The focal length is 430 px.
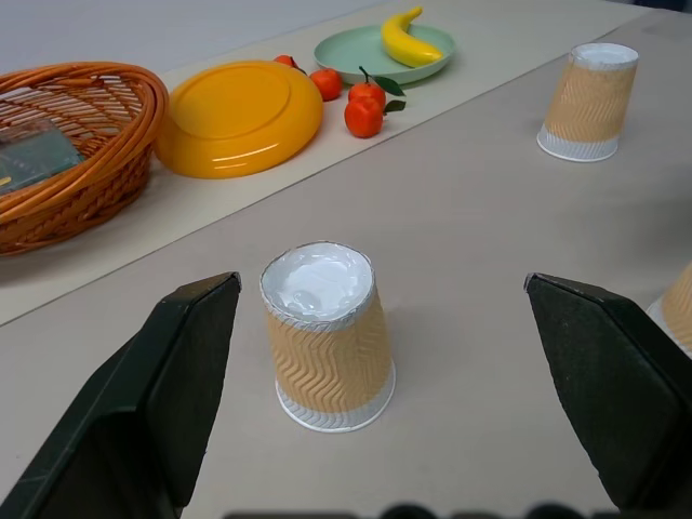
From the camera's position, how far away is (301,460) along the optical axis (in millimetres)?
216

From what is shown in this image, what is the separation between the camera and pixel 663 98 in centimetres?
45.3

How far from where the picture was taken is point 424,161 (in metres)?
0.41

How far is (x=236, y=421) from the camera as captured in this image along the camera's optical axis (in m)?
0.23

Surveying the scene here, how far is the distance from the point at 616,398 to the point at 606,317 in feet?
0.04

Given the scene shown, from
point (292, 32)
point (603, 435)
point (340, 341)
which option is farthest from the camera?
point (292, 32)

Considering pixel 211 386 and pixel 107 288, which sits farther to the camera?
pixel 107 288

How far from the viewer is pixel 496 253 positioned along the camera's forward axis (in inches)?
12.25

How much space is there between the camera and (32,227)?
32.9 cm

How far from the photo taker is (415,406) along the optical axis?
0.23 m

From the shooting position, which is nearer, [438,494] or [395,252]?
[438,494]

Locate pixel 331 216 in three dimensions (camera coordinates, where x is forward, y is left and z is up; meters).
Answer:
(0.360, 0.013, 0.038)

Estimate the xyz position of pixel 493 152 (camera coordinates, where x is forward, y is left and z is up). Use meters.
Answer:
(0.407, -0.142, 0.105)

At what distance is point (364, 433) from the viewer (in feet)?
0.73

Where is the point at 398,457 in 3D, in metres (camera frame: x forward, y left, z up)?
(0.212, -0.026, -0.099)

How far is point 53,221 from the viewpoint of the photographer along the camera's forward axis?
1.082 ft

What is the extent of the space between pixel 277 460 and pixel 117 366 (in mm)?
175

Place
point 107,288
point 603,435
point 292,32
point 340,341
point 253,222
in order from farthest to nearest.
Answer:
point 292,32 > point 253,222 > point 107,288 > point 340,341 > point 603,435

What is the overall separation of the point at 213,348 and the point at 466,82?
0.53 m

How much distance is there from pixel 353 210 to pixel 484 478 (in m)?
0.23

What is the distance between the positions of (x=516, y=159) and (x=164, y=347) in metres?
0.40

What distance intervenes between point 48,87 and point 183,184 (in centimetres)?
21.4

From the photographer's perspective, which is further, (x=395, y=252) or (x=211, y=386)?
(x=395, y=252)
